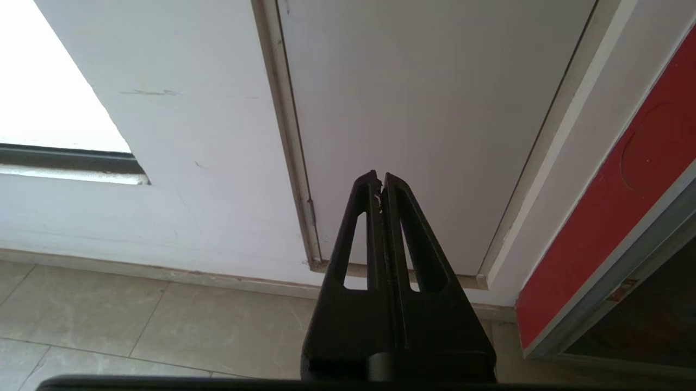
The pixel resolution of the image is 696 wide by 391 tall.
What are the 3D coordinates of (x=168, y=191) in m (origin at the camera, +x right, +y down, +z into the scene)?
(-0.517, -0.025, 1.000)

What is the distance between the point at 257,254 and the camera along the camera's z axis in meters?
1.164

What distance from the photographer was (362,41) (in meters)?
0.650

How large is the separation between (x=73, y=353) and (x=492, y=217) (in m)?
1.431

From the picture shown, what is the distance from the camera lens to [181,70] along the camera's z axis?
713 mm

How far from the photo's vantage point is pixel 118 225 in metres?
1.170

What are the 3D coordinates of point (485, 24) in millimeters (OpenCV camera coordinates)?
(226, -297, 599)

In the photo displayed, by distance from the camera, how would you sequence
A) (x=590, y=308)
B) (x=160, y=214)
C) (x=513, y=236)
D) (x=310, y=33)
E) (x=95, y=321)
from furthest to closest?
(x=95, y=321), (x=160, y=214), (x=513, y=236), (x=590, y=308), (x=310, y=33)

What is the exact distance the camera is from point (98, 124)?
0.948 meters

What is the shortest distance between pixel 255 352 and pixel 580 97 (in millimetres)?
1140

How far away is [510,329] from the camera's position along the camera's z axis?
46.22 inches

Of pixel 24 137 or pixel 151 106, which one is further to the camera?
pixel 24 137

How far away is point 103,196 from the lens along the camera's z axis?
41.87 inches

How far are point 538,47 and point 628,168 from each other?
270 millimetres

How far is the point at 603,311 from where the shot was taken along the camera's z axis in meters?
0.769

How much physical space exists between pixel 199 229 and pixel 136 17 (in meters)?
0.639

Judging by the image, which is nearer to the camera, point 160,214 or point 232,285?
point 160,214

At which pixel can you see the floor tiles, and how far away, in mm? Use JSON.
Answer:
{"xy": [135, 315], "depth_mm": 1280}
